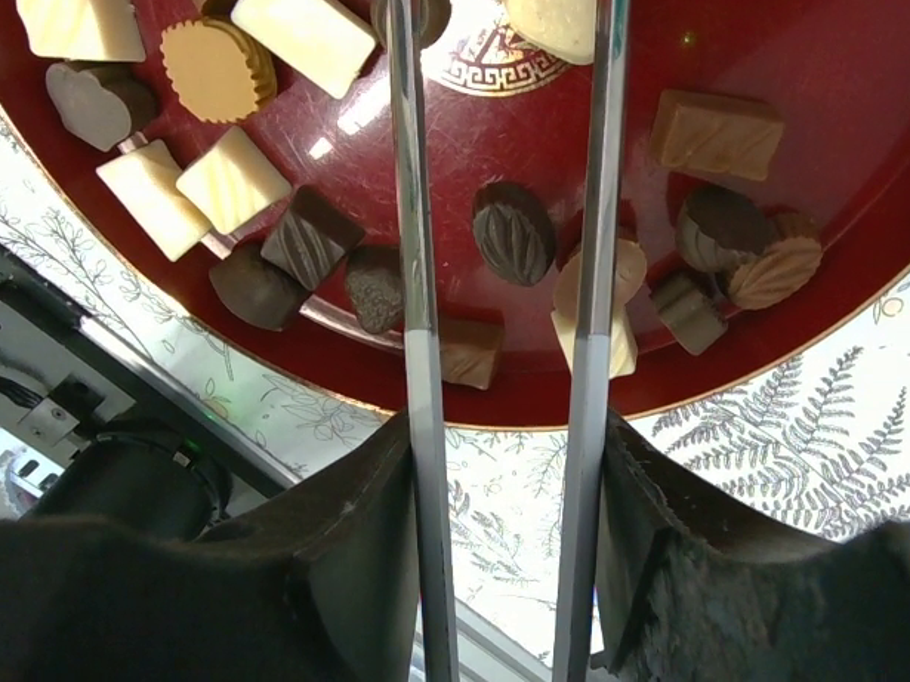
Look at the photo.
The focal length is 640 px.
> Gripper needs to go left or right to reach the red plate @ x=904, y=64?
Right
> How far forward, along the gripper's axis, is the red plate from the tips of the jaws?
Roughly 9.7 cm
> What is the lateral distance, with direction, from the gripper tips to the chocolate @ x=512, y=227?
0.1 cm to the right
